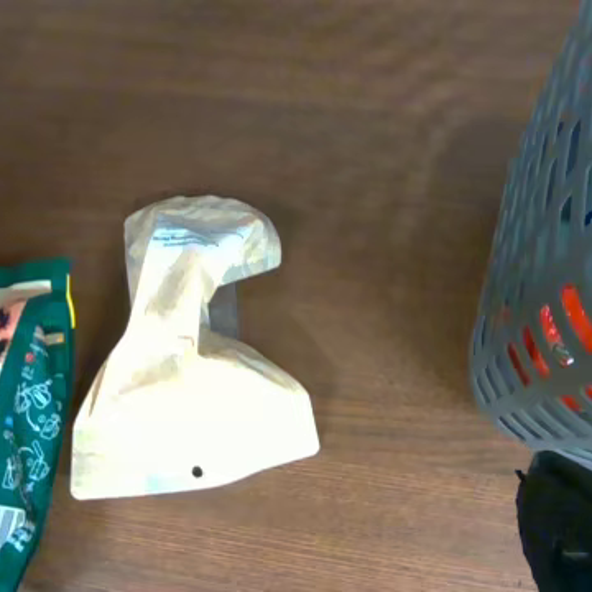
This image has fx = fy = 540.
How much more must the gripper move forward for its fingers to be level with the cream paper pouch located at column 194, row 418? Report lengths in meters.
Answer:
Around 0.18 m
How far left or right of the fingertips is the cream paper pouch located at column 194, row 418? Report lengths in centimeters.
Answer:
Left 4 cm
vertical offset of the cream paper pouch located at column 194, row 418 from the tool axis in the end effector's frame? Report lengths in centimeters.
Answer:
Down 13 cm
